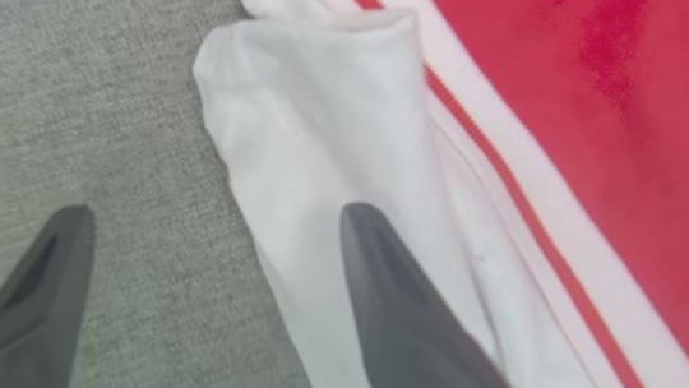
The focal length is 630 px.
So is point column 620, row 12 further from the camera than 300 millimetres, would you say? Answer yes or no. No
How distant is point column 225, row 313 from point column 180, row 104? 46 millimetres
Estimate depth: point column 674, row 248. 149 millimetres
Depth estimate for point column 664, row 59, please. 153 millimetres
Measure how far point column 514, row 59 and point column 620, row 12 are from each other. 29 millimetres
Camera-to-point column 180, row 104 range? 132 millimetres
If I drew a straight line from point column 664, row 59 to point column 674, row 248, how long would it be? 43 millimetres
